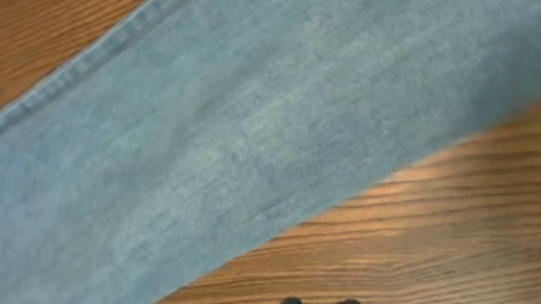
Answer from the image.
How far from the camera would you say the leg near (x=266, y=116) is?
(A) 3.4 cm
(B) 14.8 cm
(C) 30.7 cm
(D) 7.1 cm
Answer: C
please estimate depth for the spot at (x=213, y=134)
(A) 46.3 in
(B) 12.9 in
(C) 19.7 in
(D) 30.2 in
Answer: B
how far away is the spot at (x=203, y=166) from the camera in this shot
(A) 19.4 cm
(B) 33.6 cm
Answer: B
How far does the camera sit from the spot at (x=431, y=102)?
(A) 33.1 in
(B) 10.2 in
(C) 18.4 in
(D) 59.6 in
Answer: B
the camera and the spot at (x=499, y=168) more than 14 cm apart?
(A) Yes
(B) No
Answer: A
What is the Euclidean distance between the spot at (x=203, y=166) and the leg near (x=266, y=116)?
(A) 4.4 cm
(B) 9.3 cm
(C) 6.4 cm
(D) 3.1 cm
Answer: C
